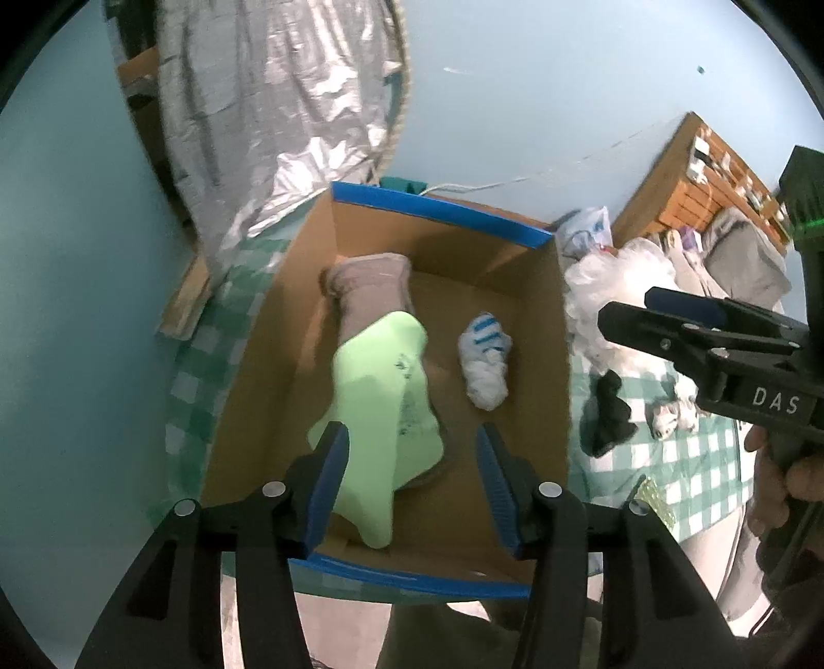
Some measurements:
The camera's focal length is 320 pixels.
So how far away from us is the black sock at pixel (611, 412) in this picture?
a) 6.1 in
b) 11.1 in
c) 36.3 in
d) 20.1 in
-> b)
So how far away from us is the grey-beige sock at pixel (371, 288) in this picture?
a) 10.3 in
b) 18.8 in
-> a)
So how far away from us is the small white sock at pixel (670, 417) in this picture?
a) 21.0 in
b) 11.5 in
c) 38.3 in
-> b)
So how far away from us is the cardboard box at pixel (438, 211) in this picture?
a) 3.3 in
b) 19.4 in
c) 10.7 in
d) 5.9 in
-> c)
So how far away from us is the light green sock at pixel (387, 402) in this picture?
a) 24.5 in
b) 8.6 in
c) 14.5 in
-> b)
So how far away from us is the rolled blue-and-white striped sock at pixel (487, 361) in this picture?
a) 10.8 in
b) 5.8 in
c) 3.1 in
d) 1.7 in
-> a)
